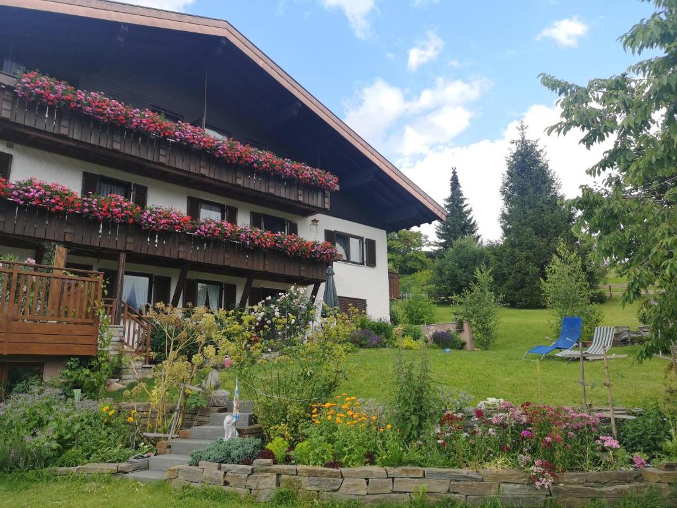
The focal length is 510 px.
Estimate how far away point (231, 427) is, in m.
6.449
